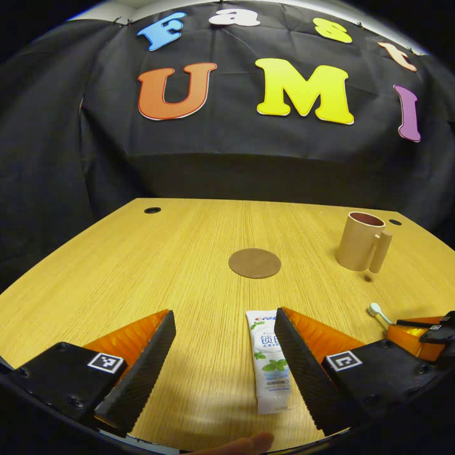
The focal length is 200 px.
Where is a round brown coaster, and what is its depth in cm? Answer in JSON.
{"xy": [253, 261], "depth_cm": 33.0}
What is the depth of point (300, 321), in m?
0.12
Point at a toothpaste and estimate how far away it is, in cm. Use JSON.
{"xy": [272, 381], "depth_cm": 12.4}
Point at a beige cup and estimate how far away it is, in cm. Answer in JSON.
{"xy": [365, 237], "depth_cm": 26.1}
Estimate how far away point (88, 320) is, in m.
0.18
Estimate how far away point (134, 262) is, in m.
0.31
